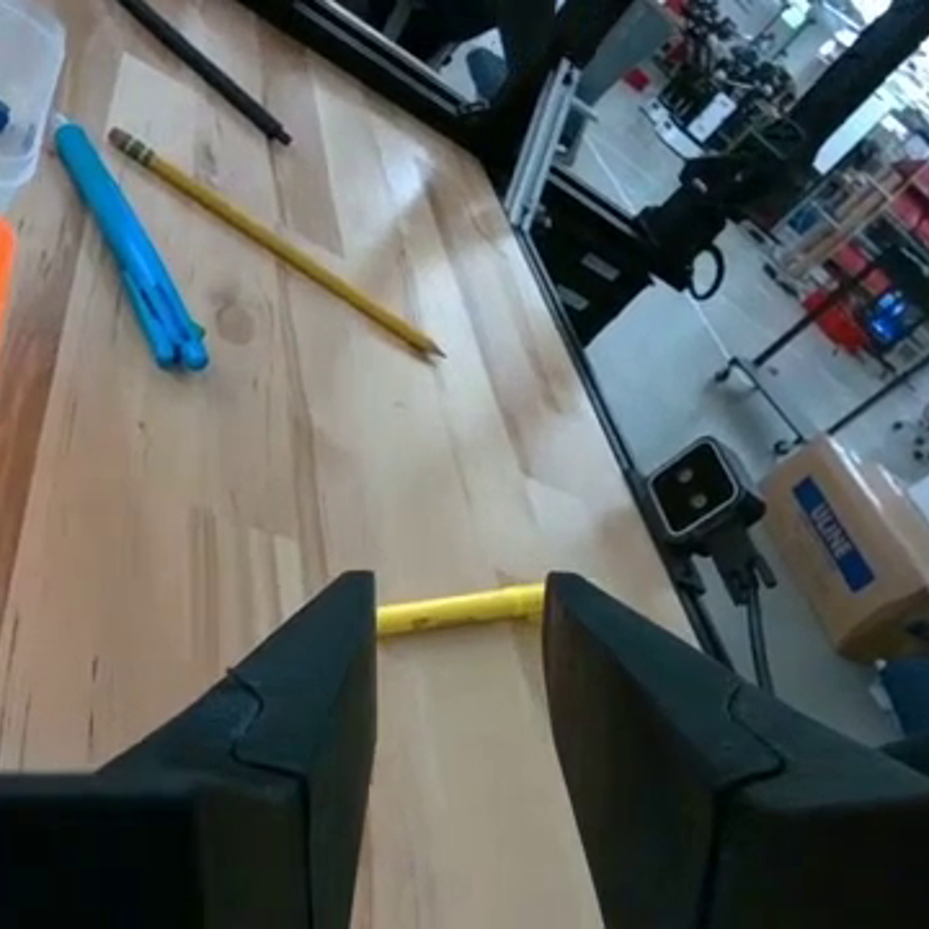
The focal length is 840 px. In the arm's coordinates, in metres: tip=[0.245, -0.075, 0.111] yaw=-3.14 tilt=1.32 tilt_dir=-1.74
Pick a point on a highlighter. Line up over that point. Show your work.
Highlighter: pixel (463, 612)
Going straight down, the gripper lands: below the picture
Error right in the picture ≈ 0.094 m
Error up in the picture ≈ 0.142 m
Picture right, in the arm's axes = (cos(yaw), sin(yaw)) = (cos(-3.14), sin(-3.14)) = (-1.000, -0.002)
Picture up, in the arm's axes = (-sin(yaw), cos(yaw)) = (0.002, -1.000)
Move = error right · picture right + error up · picture up = 0.094 · (-1.000, -0.002) + 0.142 · (0.002, -1.000) = (-0.094, -0.142) m
New position = tip + move = (0.245, -0.075) + (-0.094, -0.142) = (0.151, -0.217) m
Distance to move = √((-0.094)² + (-0.142)²) = 0.170 m
Lined up already (within 0.02 m)? 0.170 ≥ 0.02, so no
